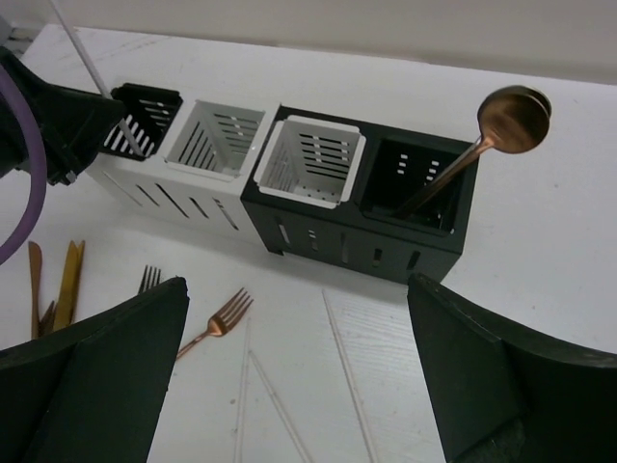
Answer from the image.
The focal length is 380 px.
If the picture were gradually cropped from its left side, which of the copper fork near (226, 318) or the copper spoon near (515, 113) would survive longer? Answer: the copper spoon
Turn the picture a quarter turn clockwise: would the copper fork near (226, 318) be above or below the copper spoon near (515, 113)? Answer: above
